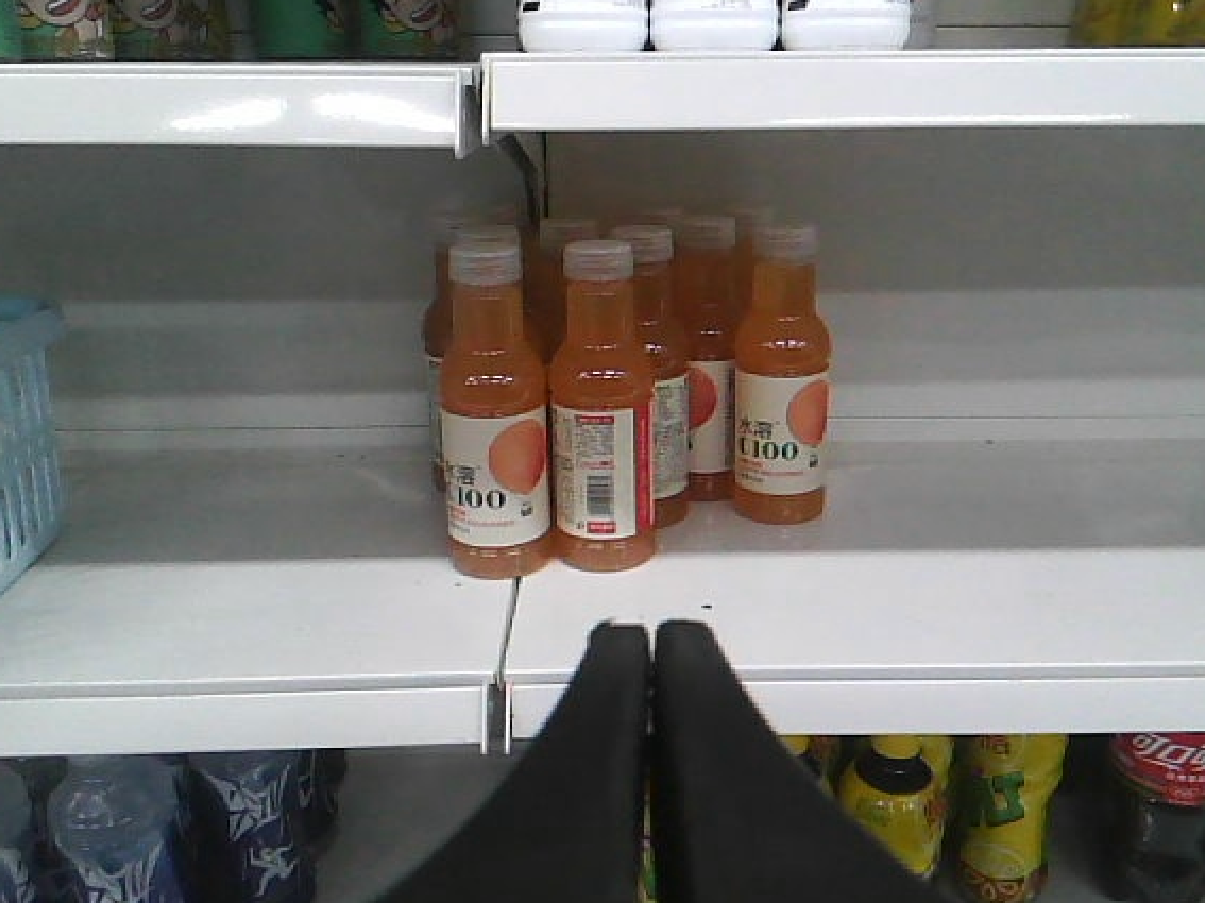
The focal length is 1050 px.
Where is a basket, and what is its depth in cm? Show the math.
Position in the image: (15, 457)
Endpoints: (17, 300), (17, 576)
Apparent span = 576 - 300 = 276 px
True span ≈ 16.9 cm
Distance from the camera = focal length * true span / apparent span = 1050 * 16.9 / 276 = 64.3 cm
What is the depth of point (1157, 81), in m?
0.436
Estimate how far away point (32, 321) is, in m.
0.626
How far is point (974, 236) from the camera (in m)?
0.824
